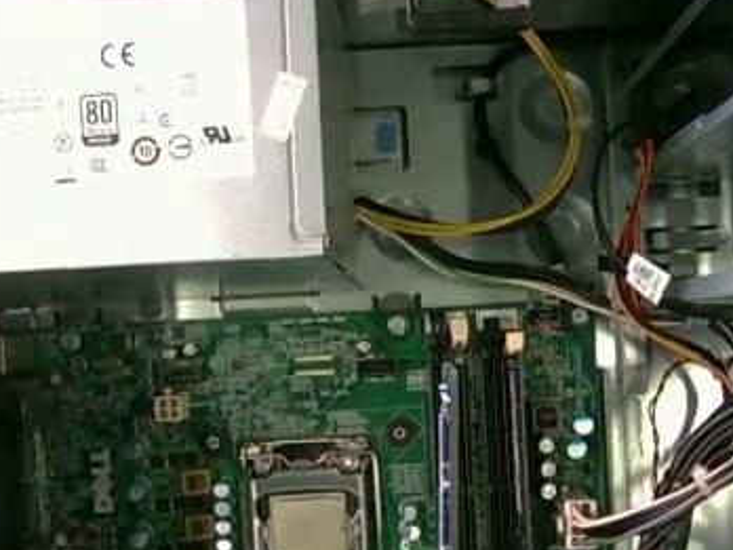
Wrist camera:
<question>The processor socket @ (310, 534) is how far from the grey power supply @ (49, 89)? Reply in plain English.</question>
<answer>Roughly 7.7 inches.</answer>
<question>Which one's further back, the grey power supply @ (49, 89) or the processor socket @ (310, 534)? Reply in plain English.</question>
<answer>I'd go with the processor socket.</answer>
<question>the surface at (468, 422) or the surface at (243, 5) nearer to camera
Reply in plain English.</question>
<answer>The surface at (243, 5) is closer.</answer>
